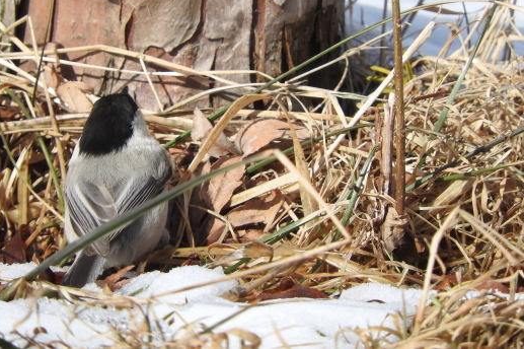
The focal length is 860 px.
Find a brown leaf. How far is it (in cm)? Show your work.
Pixel: (215, 198)
Endpoints: (199, 236), (231, 157)
Span in the image = √((231 − 199)² + (236 − 157)²) = 85 px
True span ≈ 4.6 cm
Depth = focal length × true span ÷ span in the image = 860 × 4.6 ÷ 85 = 46.5 cm
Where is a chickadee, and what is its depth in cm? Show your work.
Pixel: (115, 187)
Endpoints: (94, 280), (127, 95)
Span in the image = √((127 − 94)² + (280 − 95)²) = 188 px
True span ≈ 9.6 cm
Depth = focal length × true span ÷ span in the image = 860 × 9.6 ÷ 188 = 43.9 cm
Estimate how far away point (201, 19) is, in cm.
49.7
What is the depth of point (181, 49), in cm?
50.1
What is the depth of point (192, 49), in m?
0.501
